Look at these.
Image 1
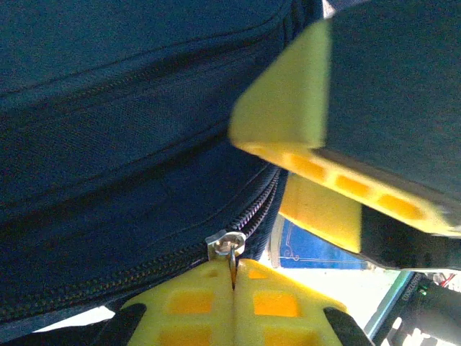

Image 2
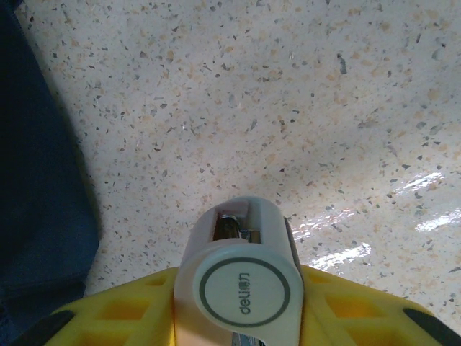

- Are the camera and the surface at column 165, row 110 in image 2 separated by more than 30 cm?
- No
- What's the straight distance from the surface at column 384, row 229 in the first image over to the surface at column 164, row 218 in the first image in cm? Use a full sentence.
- In the real scene, the surface at column 384, row 229 in the first image and the surface at column 164, row 218 in the first image are separated by 12.2 cm, point to point.
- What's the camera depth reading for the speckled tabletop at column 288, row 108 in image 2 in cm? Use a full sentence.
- The distance between the lens and the speckled tabletop at column 288, row 108 in image 2 is 11.8 cm.
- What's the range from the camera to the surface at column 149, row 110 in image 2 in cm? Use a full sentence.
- As far as I can tell, the surface at column 149, row 110 in image 2 is 13.6 cm from the camera.
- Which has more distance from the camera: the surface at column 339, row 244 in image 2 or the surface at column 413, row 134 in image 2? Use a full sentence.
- Of the surface at column 413, row 134 in image 2 and the surface at column 339, row 244 in image 2, the one sitting further away is the surface at column 339, row 244 in image 2.
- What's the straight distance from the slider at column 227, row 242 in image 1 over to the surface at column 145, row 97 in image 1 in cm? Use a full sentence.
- The actual distance between the slider at column 227, row 242 in image 1 and the surface at column 145, row 97 in image 1 is close to 6.6 cm.
